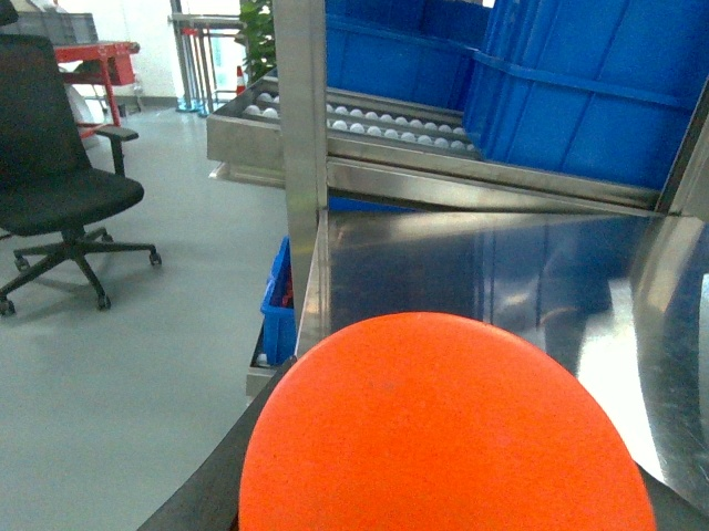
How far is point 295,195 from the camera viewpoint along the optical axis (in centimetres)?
70.2

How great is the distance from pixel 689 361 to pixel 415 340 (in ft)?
1.532

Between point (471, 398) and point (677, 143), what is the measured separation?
0.889 m

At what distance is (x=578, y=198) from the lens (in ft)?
2.479

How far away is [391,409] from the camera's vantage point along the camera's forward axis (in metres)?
0.065

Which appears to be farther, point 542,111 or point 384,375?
point 542,111

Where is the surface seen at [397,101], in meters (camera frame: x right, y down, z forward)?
(0.090, -0.444, 1.132)

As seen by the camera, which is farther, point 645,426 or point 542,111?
point 542,111

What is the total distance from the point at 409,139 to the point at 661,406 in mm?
711

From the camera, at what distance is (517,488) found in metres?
0.057

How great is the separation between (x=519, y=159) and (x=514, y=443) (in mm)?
801

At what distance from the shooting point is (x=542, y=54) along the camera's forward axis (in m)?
0.698

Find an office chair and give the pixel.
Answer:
(67, 187)

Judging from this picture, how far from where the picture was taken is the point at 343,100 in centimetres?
110.3

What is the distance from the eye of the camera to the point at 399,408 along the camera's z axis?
6.4 cm

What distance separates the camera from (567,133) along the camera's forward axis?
755 millimetres

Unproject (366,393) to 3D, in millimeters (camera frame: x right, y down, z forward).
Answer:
(1, 18, 67)

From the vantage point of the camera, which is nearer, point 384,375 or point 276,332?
point 384,375
